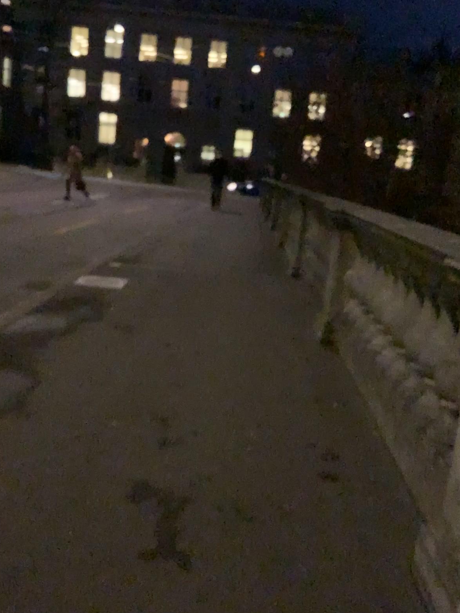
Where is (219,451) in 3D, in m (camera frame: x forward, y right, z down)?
(2.93, -0.05, 0.67)

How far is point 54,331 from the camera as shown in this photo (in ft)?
15.4

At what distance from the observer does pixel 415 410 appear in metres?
2.85

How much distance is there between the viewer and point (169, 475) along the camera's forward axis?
2.66 m

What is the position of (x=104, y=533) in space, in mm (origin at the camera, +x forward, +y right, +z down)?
(2208, -438, 795)

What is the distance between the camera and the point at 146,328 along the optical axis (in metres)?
4.91

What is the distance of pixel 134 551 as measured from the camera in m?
2.12

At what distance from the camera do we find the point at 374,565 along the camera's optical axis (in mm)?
2174

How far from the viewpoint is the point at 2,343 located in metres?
4.36

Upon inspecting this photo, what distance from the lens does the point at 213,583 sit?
2004 mm

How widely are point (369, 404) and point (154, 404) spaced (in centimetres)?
118

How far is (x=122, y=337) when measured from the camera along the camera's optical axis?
4.65 m

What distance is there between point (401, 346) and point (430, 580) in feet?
4.73

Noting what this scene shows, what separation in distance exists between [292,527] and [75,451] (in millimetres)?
1040

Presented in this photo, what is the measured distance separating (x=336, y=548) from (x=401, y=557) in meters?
0.22

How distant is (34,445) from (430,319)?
6.16 ft

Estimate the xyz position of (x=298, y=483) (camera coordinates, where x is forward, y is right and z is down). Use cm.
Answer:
(269, 29, 75)
